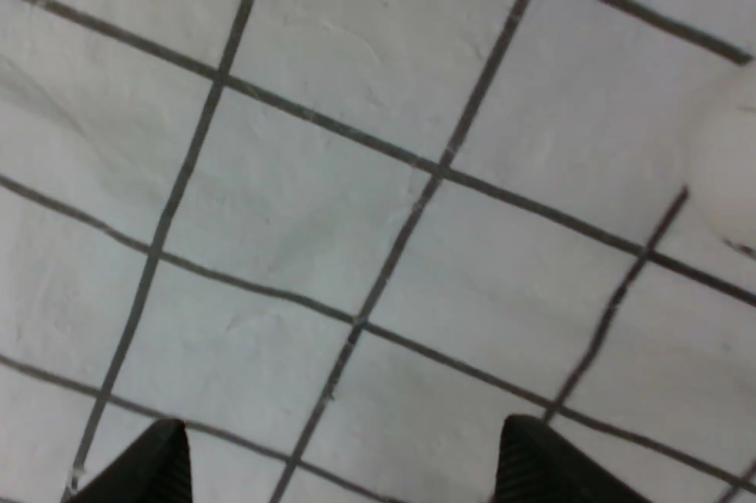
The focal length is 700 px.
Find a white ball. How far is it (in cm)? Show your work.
Pixel: (742, 131)
Edge pixels: (740, 69), (740, 250)
Size in pixels = 250 - 69 = 181 px
Actual size ≈ 3.1 cm
Depth = focal length × actual size / size in pixels = 700 × 3.1 / 181 = 12.0 cm
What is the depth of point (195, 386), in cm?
16.4
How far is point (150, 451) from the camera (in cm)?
10.2
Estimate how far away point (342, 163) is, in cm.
14.4
